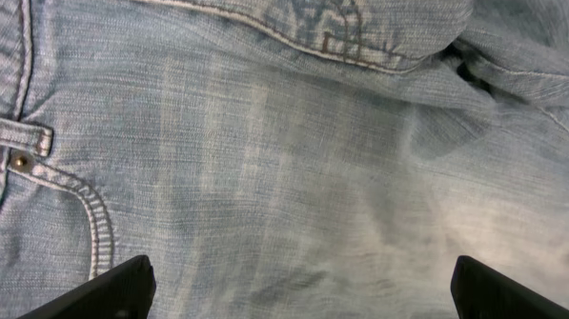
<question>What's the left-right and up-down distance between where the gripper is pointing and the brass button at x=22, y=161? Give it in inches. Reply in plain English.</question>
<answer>The in-plane displacement between the gripper axis and the brass button at x=22, y=161 amounts to 5.3 inches left and 0.3 inches up.</answer>
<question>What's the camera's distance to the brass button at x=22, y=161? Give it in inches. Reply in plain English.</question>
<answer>The brass button at x=22, y=161 sits 5.7 inches from the camera.</answer>
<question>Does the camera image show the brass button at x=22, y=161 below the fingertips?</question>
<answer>No.</answer>
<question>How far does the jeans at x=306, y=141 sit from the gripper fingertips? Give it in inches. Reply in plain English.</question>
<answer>Measured from the fingertips, the jeans at x=306, y=141 is 3.9 inches away.</answer>
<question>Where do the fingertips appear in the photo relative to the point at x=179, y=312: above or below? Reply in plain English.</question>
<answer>In the photo, the fingertips are above the point at x=179, y=312.</answer>
